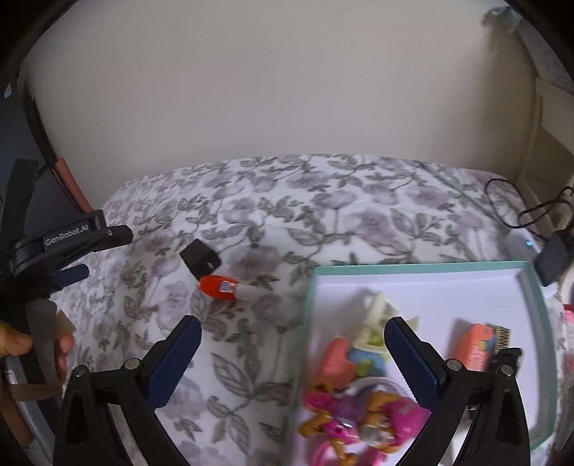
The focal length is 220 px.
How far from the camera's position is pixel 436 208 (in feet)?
0.921

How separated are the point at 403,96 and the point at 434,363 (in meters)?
0.462

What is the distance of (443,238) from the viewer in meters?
0.245

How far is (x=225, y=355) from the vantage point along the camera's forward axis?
0.692ft

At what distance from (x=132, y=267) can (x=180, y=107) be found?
17.14 inches

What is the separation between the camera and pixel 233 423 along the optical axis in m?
0.161

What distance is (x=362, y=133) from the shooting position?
1.312 feet

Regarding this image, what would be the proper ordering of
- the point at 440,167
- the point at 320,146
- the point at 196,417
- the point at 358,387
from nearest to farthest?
1. the point at 358,387
2. the point at 196,417
3. the point at 440,167
4. the point at 320,146

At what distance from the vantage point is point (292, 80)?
353mm

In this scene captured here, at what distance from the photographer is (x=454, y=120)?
0.303 meters

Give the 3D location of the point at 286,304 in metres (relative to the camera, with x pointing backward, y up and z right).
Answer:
(-0.238, -0.056, -0.005)

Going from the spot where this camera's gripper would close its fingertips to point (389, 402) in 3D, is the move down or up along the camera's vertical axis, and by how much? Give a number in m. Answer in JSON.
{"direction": "down", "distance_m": 0.057}

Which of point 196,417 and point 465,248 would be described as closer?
point 196,417

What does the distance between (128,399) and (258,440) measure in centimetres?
16.6

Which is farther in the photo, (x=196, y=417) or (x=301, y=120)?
(x=301, y=120)

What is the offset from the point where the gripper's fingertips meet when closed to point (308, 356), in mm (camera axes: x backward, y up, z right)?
(-56, -58, 14)

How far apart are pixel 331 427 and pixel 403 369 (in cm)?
6.9

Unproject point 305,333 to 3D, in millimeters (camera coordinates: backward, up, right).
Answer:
(-189, -73, 13)

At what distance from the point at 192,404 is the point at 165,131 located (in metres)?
0.685

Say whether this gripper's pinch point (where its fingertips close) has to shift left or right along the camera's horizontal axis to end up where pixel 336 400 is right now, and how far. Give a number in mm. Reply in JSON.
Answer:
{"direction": "right", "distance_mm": 29}

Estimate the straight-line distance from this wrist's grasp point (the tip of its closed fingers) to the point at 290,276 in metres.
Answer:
0.131

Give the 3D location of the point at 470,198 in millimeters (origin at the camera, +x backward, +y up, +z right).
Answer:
(-281, 95, 312)

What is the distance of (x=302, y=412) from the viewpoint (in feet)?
0.519

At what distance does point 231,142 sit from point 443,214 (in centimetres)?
49.9

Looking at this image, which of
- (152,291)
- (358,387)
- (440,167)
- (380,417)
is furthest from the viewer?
(440,167)

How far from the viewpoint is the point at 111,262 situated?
1.191ft

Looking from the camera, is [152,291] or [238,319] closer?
[238,319]
